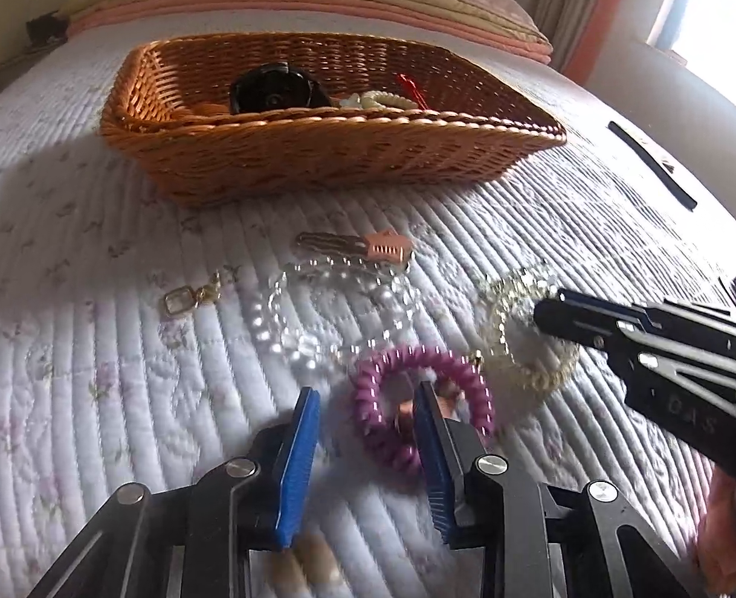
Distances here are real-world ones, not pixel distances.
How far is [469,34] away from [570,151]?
101.7 cm

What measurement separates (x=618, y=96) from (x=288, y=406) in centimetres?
223.8

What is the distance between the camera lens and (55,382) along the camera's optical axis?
0.104 meters

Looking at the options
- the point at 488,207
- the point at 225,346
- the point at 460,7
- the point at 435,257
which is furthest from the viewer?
the point at 460,7

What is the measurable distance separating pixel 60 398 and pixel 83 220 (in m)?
0.107

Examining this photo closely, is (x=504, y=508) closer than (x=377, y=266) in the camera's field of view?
Yes

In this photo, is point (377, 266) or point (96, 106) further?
point (96, 106)

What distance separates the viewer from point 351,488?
11.1 cm

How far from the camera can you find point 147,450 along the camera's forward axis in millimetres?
101

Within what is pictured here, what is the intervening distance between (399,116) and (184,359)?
0.458ft

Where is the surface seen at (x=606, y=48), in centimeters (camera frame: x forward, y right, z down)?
(139.2, 132.3, -140.1)

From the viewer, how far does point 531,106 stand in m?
0.241

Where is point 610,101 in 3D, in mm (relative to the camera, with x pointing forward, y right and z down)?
(1520, 1332, -1097)

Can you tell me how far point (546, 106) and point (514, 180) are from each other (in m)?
0.427

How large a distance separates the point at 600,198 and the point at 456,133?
0.245 m

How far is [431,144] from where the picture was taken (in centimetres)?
18.7

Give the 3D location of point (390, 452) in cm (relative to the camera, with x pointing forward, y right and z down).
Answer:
(11.8, 0.8, 5.1)

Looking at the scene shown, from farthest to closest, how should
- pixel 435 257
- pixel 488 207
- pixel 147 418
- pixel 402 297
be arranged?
pixel 488 207
pixel 435 257
pixel 402 297
pixel 147 418

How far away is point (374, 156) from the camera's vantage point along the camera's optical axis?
0.621ft

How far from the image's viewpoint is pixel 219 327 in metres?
0.139

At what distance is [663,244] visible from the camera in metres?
0.304

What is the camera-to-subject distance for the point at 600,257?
0.243 metres

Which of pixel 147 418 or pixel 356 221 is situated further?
pixel 356 221
